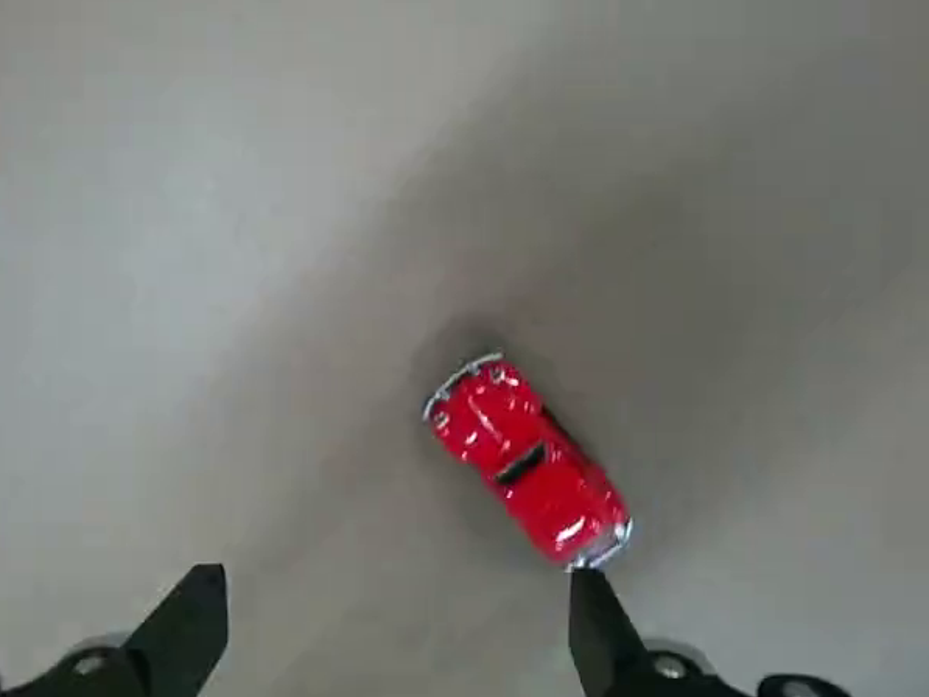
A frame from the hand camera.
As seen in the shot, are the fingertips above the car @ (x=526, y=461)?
No.
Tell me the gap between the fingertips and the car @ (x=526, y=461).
4.3 inches.
